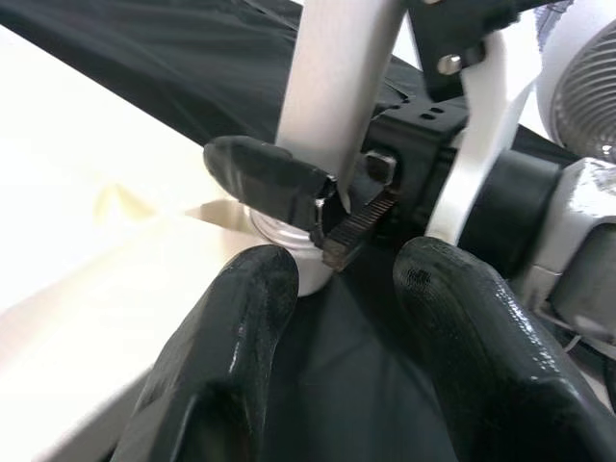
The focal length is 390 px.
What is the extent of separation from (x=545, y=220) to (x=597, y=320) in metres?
0.032

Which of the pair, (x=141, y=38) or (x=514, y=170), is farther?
(x=141, y=38)

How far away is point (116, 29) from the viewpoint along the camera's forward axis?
0.366 meters

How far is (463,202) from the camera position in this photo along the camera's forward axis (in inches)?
4.69

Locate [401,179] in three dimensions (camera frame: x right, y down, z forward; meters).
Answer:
(0.033, -0.018, 0.141)

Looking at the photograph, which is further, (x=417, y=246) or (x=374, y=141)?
(x=374, y=141)

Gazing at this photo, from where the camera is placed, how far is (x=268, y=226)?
170 millimetres

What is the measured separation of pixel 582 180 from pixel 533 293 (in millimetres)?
38

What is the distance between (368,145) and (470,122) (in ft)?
0.143

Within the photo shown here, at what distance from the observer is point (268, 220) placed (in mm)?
170

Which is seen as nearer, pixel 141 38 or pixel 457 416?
pixel 457 416

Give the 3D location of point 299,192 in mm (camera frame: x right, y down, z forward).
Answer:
(-4, -13, 132)

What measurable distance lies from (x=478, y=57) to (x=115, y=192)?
0.152 metres

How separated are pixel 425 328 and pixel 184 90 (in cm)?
29.1

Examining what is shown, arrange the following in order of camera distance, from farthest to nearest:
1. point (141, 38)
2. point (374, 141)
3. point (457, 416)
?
1. point (141, 38)
2. point (374, 141)
3. point (457, 416)

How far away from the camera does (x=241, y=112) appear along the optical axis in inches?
12.06

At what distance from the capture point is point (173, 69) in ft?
1.094

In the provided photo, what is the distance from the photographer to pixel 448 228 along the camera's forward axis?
12.3 cm

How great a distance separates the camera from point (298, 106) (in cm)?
14.7

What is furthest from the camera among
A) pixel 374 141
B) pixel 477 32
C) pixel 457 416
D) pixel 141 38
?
pixel 141 38

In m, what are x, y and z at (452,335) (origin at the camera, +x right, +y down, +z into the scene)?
(0.025, 0.019, 0.069)

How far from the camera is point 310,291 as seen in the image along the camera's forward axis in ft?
0.604
